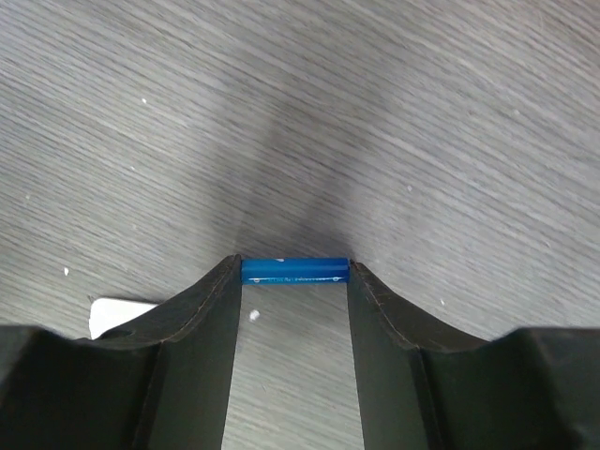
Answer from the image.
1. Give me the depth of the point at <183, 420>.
3.0 in
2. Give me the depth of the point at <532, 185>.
5.7 in
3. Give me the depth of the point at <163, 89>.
5.3 in
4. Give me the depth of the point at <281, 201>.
5.7 in
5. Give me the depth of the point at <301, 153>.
5.5 in
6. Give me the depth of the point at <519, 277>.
6.1 in
